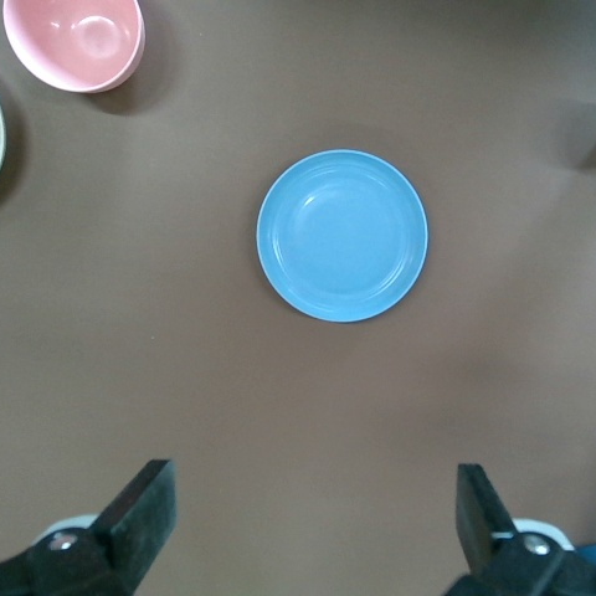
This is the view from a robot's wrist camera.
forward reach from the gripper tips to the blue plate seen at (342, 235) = 43 cm
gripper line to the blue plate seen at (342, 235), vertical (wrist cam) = 9 cm up
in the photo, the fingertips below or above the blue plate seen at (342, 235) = below
